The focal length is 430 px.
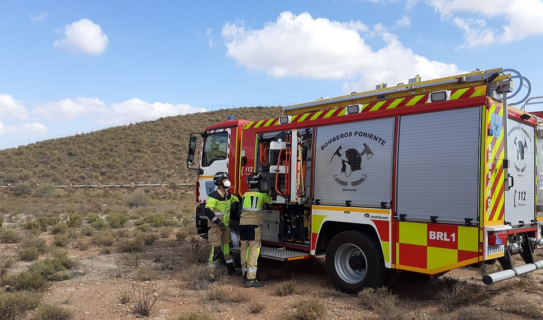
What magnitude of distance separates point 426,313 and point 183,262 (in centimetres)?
539

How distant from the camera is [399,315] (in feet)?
16.9

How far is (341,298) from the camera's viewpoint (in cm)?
650

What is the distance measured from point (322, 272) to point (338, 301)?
7.14 feet

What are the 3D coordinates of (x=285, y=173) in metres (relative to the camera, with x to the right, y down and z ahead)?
(0.25, 0.23, 7.44)

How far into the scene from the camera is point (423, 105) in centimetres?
594

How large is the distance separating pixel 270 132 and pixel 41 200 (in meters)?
20.7

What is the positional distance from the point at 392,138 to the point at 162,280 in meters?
4.74

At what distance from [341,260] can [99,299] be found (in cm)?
377

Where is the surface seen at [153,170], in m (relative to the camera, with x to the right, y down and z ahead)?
(-11.49, 1.00, 41.53)

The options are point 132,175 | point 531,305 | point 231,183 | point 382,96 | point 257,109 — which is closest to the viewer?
point 531,305

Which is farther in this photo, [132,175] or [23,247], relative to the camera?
[132,175]

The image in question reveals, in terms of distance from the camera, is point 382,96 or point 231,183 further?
point 231,183

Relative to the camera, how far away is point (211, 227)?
8195 mm

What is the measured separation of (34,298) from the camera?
5797 mm

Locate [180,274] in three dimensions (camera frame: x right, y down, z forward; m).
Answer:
(-1.68, 2.12, 7.85)

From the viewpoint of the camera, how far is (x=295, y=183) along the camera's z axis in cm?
730

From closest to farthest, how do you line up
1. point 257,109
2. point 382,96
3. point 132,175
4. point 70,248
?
point 382,96 → point 70,248 → point 132,175 → point 257,109

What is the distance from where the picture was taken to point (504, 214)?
18.9 feet

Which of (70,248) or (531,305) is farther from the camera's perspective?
(70,248)

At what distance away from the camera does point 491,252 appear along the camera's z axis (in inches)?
212

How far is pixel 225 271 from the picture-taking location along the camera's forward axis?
27.7ft

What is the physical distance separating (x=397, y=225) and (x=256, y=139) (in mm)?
3564
